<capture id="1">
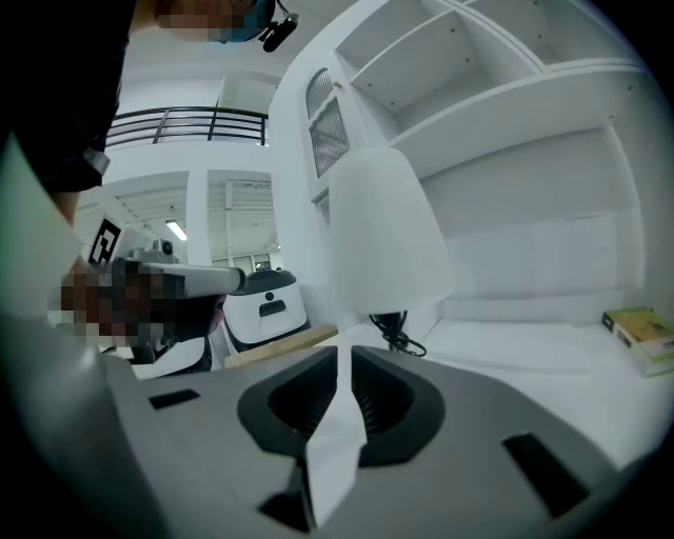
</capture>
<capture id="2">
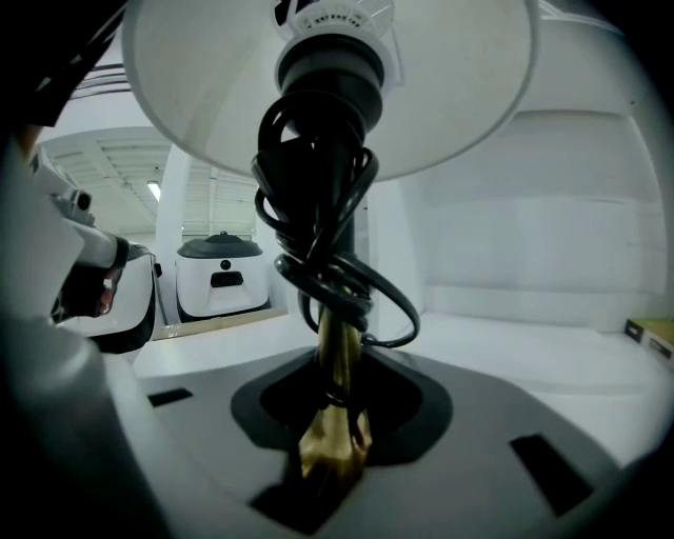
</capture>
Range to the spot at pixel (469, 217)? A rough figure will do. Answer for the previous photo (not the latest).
385 millimeters.

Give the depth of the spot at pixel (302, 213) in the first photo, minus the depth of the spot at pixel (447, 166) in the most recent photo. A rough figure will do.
885 millimeters.

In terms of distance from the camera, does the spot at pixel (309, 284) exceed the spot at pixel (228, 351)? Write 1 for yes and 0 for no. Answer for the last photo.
0

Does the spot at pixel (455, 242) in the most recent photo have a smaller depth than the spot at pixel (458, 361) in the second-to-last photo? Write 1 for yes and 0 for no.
0

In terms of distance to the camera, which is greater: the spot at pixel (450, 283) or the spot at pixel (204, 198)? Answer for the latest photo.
The spot at pixel (204, 198).

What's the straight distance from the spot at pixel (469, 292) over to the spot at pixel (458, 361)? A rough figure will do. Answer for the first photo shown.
244 millimeters.

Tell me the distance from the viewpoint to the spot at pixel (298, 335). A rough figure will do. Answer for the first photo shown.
849 millimeters.

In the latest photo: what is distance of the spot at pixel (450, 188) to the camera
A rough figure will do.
322 millimeters.

